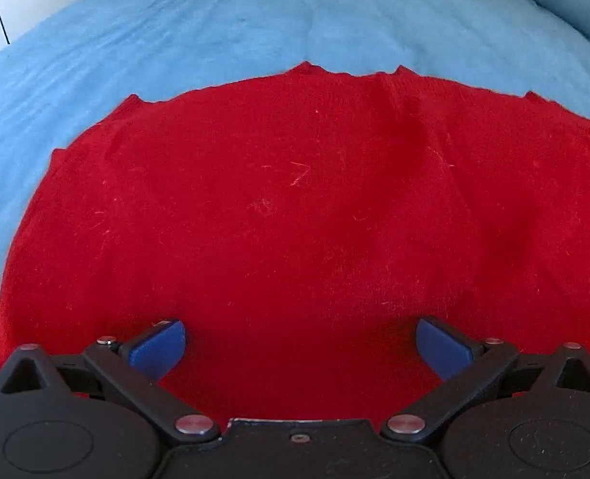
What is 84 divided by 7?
12
Depth estimate for the blue bedsheet at <256, 17>, please.
38.4 cm
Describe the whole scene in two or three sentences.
A large piece of red fabric with a curved, slightly wavy edge lies on a light blue cloth surface. Bits of pale lint or hair are stuck to the red fabric. A black gripper with two blue-padded fingers reaches in from the bottom.
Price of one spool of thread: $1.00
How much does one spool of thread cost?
$1.00
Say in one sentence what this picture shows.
It shows a close view of red fabric spread on a light blue cloth, with a black gripper in front of it.
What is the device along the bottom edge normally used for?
Grasping and picking things up
